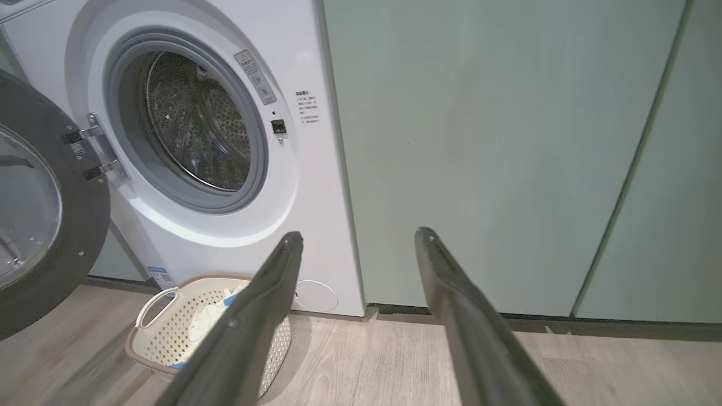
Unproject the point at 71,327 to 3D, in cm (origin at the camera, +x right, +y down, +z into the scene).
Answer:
(-85.9, 36.8, 78.3)

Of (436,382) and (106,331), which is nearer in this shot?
(436,382)

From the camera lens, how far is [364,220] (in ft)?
1.651

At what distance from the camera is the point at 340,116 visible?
41.2cm

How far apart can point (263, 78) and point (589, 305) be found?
713 millimetres

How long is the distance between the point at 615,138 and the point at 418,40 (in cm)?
29.7

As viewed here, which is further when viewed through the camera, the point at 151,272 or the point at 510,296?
the point at 151,272

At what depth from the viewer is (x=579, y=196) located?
1.345 ft

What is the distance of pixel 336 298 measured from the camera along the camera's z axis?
0.636m

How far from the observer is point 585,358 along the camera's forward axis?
1.791 feet

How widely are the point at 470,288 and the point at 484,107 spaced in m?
0.358

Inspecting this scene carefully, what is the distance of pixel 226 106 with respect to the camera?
0.494 m

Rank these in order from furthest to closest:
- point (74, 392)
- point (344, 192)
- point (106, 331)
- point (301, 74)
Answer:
1. point (106, 331)
2. point (74, 392)
3. point (344, 192)
4. point (301, 74)

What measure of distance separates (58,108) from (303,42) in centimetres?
48.5

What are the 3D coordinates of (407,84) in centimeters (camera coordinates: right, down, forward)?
(6.6, -16.2, 37.3)

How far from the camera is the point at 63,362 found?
675 millimetres

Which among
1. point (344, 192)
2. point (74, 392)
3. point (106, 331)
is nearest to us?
point (344, 192)

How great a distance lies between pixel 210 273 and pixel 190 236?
0.107 m

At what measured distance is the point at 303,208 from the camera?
51.8 centimetres

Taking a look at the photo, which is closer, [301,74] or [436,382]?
[301,74]

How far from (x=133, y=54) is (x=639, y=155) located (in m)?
0.790

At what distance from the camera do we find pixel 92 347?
2.333 feet

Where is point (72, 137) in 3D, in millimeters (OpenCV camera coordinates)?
(-538, -127, 494)
